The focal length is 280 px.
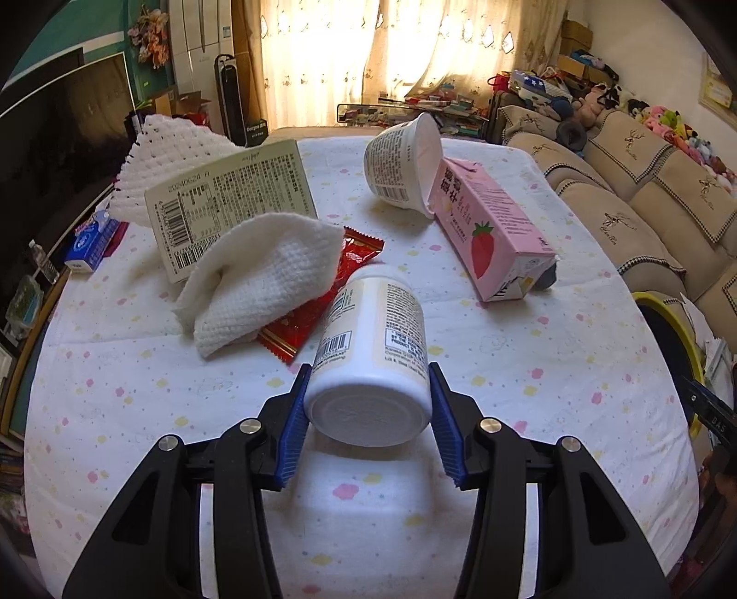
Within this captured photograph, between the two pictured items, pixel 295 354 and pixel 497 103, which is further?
pixel 497 103

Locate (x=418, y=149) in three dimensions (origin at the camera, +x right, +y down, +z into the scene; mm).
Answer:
(38, -114, 184)

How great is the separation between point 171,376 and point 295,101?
271.8 centimetres

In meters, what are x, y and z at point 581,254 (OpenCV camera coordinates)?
(0.217, -0.050, 0.221)

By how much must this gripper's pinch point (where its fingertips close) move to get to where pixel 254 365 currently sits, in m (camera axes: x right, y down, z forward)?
(-0.062, -0.001, 0.016)

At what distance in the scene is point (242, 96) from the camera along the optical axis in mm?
1742

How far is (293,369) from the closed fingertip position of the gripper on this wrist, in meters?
0.042

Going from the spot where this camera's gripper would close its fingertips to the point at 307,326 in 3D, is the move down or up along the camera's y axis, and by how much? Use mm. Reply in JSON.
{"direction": "up", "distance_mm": 22}

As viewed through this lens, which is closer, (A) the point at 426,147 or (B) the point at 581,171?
(A) the point at 426,147

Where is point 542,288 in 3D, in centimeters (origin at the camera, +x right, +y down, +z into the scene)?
(13.5, -1.2, 18.7)

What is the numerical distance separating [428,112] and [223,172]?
2.348m

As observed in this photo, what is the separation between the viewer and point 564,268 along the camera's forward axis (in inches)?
8.16

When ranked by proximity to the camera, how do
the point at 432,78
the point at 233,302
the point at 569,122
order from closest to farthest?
the point at 233,302
the point at 569,122
the point at 432,78

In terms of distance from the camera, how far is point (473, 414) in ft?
0.266

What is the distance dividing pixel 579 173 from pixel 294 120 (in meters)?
2.337

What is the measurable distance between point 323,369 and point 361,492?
6.6cm

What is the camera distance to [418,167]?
19.0 centimetres

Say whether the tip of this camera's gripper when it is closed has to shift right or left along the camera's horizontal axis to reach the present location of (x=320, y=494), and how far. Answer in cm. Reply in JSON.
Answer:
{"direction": "left", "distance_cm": 2.1}

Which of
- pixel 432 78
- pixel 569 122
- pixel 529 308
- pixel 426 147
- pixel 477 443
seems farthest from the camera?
pixel 432 78

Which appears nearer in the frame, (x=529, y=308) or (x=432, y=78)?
(x=529, y=308)

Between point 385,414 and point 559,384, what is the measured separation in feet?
0.405

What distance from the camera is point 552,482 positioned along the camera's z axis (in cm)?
5.5

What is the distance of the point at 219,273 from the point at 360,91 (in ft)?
8.709

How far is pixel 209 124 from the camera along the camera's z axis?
5.317 feet

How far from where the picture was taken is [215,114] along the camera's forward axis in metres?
1.603

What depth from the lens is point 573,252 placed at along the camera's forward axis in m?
0.222

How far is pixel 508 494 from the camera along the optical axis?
0.048 metres
